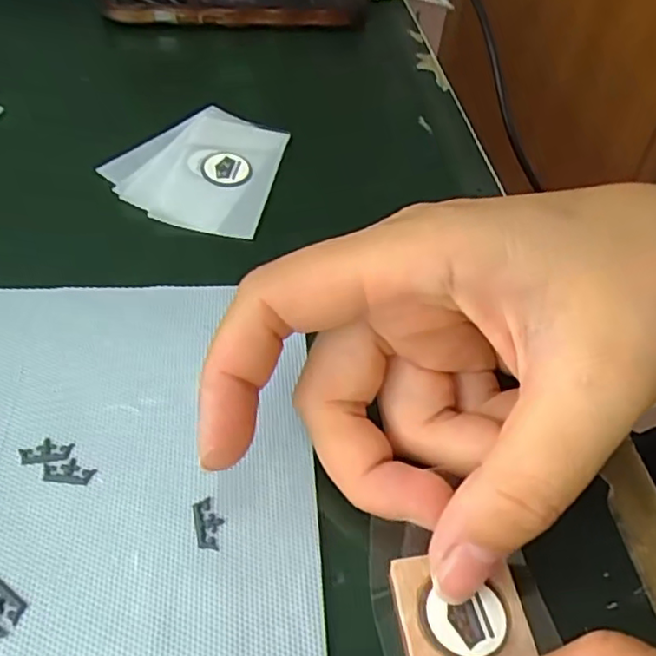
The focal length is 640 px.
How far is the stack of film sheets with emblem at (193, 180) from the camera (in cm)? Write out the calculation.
Endpoints: (96, 169), (257, 227)
Physical size: about 7.2 cm
Apparent size = sqrt((257 - 96)^2 + (227 - 169)^2) = 171 px
Distance from the camera = focal length * physical size / apparent size = 640 * 7.2 / 171 = 26.9 cm
